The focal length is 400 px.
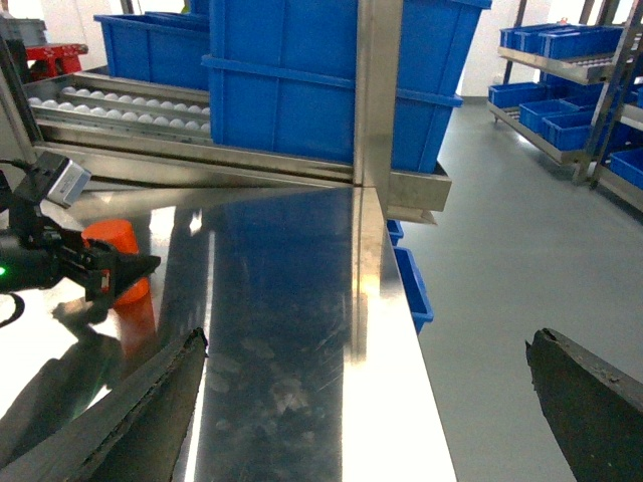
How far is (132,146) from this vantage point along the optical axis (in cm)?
74.5

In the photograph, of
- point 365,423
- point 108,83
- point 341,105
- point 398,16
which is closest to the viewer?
point 365,423

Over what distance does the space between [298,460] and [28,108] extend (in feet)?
2.488

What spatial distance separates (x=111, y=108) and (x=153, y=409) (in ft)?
3.792

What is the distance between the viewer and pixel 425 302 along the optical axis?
112.4cm

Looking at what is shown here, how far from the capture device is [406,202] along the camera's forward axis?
810 millimetres

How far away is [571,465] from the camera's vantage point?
8.7 cm

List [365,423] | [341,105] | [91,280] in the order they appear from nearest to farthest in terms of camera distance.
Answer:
[365,423] → [91,280] → [341,105]

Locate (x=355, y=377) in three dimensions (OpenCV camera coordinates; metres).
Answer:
(0.024, 0.113, 0.354)

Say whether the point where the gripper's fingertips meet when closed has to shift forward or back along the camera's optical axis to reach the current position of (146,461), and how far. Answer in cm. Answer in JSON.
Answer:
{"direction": "back", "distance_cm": 2.8}

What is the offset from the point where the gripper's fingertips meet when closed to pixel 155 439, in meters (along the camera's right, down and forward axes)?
(-0.042, 0.013, -0.025)

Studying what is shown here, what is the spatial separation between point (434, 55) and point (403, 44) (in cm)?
5.8

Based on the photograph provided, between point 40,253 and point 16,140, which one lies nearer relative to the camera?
point 40,253

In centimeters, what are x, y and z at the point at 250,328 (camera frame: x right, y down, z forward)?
(-7.9, 8.1, 40.8)

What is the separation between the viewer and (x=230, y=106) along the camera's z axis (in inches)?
29.99

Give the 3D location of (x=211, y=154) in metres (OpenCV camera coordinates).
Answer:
(-0.219, -0.178, 0.752)

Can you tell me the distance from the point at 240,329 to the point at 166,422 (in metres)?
0.335

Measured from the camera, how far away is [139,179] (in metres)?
0.745

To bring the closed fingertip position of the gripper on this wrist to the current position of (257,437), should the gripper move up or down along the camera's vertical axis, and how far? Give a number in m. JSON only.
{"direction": "down", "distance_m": 0.119}

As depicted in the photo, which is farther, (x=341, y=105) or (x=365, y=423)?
(x=341, y=105)

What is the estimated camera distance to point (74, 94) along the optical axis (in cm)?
103.4

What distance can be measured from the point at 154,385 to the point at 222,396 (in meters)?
0.281

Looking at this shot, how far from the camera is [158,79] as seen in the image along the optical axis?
1169 mm

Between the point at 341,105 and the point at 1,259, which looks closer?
the point at 1,259

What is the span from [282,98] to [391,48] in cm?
22.8

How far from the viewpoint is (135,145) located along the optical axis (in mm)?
744

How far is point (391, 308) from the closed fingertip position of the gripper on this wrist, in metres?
0.346
